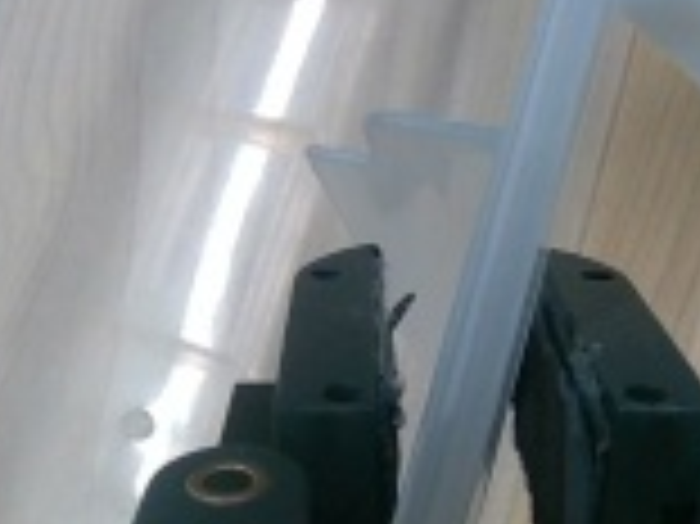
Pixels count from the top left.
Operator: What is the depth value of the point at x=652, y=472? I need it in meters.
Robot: ~0.077 meters
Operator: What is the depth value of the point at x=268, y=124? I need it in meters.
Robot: ~0.201 meters
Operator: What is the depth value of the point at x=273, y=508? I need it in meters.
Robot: ~0.072 meters
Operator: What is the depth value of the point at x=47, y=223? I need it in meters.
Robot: ~0.203 meters
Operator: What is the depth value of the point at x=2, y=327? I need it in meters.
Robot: ~0.197 meters
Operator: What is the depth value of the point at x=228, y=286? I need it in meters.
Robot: ~0.190 meters
